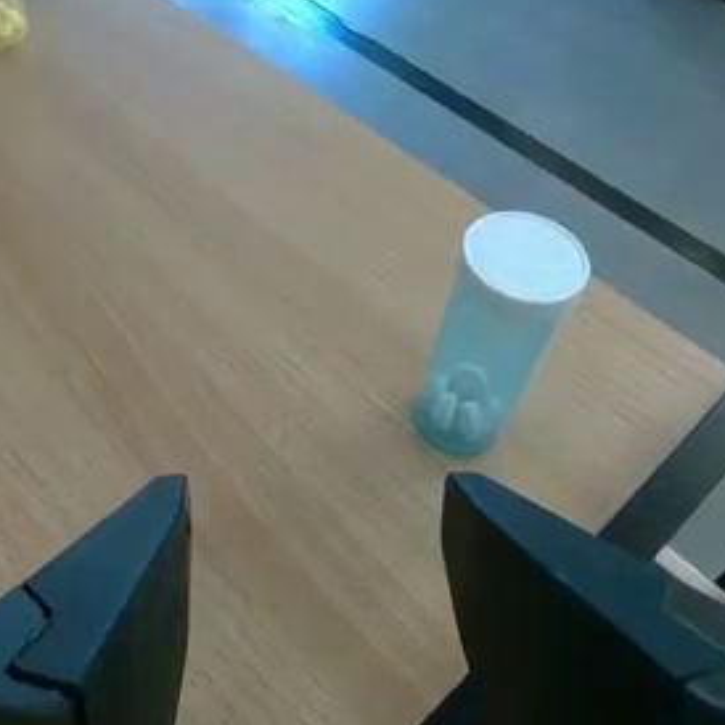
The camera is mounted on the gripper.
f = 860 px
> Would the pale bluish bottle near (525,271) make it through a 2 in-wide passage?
yes
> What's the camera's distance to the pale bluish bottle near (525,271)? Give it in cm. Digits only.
17.4
